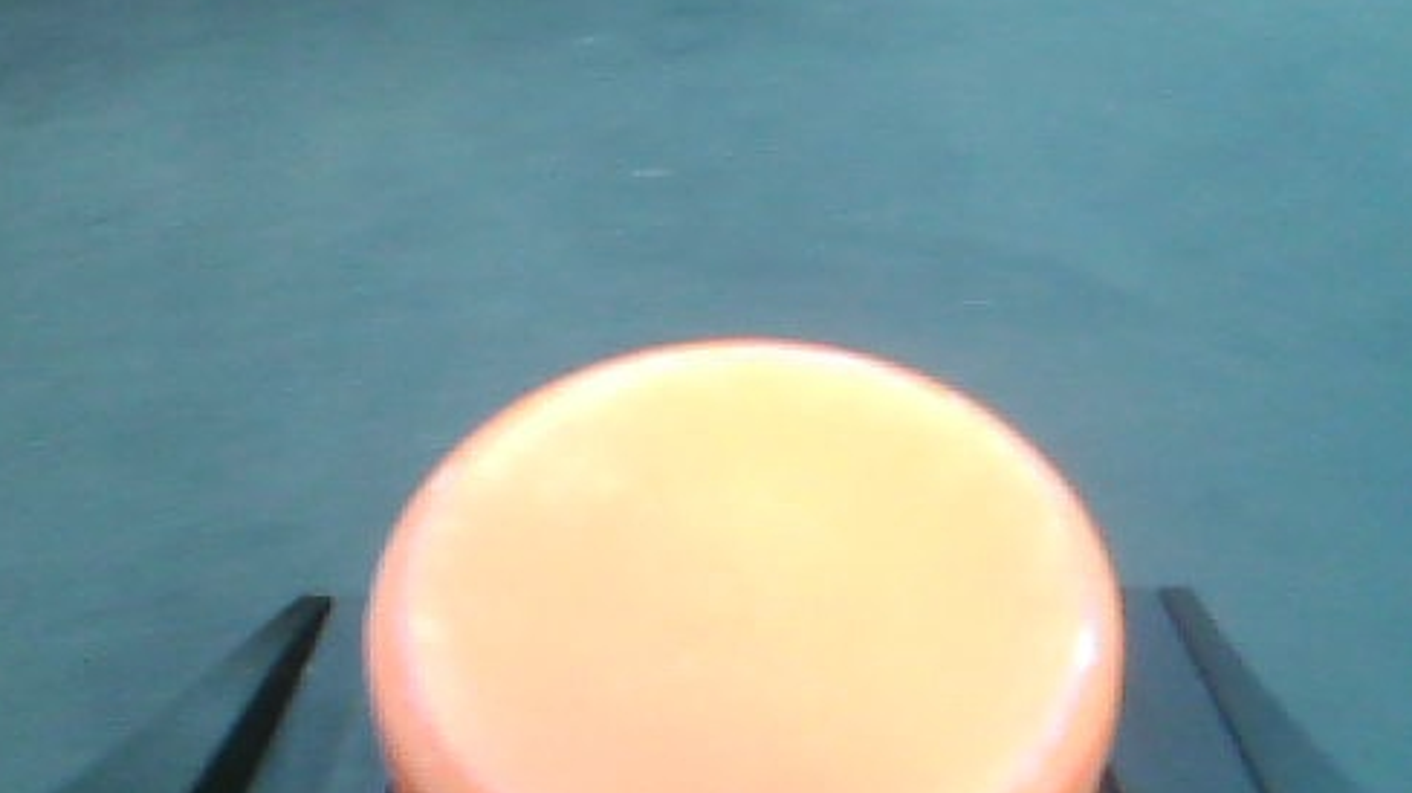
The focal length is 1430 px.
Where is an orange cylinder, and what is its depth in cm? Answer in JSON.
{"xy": [745, 629], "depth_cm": 9.0}
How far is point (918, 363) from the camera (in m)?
0.595
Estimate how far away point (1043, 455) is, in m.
0.557
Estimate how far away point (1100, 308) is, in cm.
61.5
